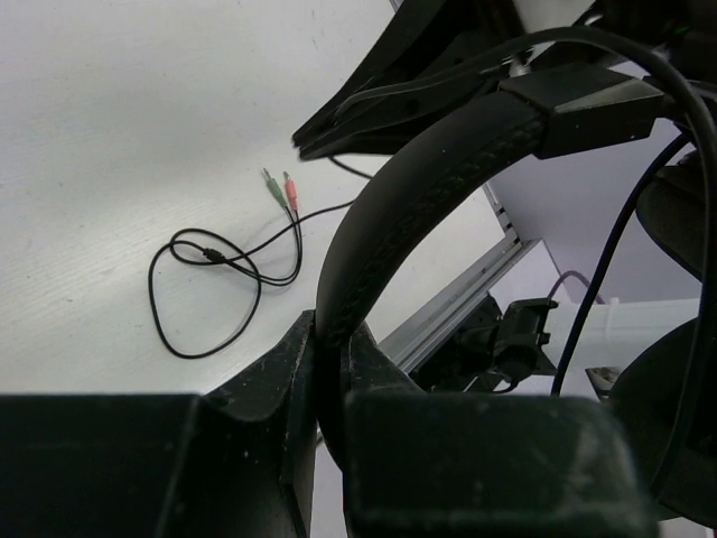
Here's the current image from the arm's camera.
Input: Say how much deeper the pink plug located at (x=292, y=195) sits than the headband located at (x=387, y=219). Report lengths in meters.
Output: About 0.399 m
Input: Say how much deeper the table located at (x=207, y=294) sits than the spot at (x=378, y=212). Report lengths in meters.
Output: About 0.326 m
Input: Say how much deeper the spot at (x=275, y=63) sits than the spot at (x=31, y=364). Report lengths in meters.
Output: About 0.188 m
